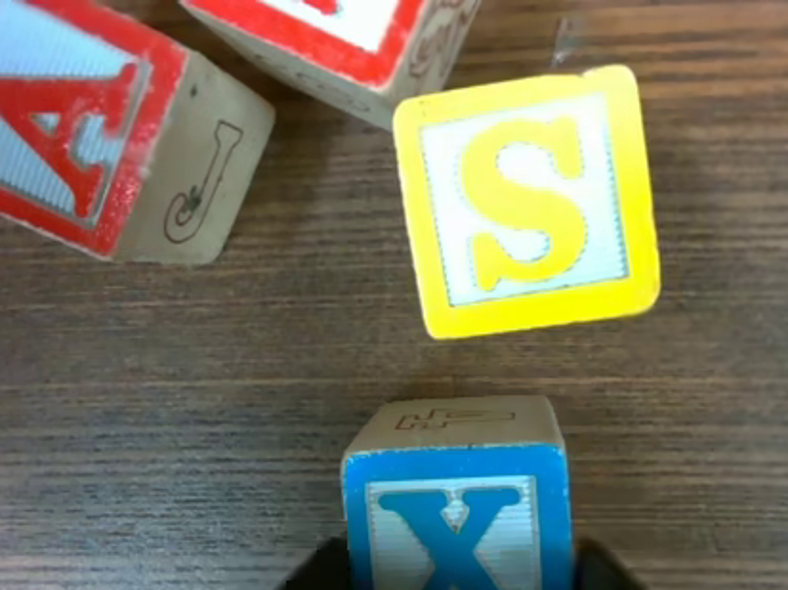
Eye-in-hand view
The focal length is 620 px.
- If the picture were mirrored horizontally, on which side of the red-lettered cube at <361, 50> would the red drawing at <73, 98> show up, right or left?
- Right.
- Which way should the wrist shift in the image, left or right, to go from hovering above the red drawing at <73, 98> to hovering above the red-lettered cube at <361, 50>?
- Right.
